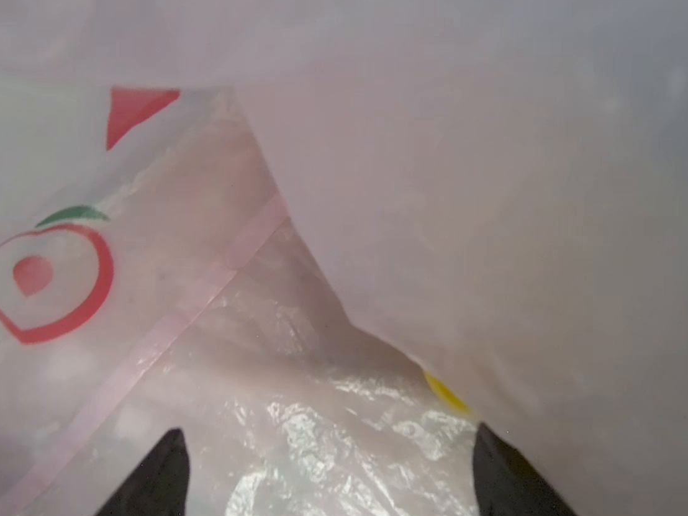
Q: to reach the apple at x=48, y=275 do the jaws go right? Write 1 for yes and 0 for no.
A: 0
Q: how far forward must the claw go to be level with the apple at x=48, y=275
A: 3.2 inches
